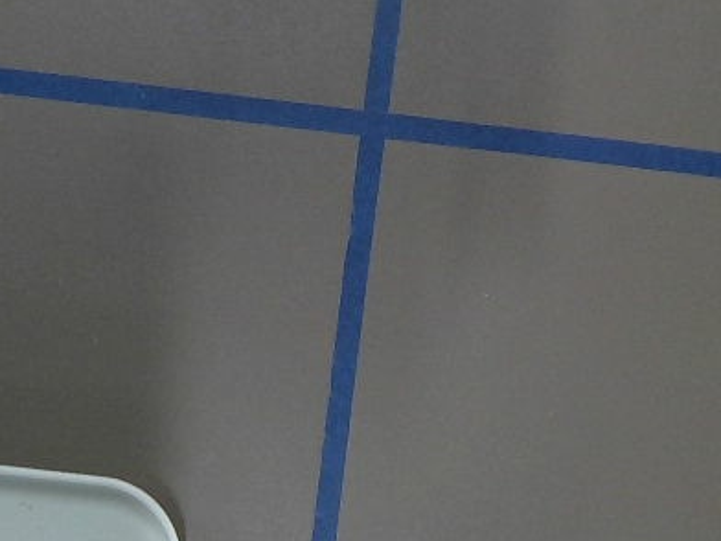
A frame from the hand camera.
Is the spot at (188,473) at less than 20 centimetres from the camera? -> No
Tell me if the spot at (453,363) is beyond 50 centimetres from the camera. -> No
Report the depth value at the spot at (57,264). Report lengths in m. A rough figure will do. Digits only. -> 0.33
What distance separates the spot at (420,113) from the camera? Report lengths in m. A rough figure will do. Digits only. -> 0.35
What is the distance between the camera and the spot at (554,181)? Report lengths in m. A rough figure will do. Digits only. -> 0.35
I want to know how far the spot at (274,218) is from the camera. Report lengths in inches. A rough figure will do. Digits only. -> 13
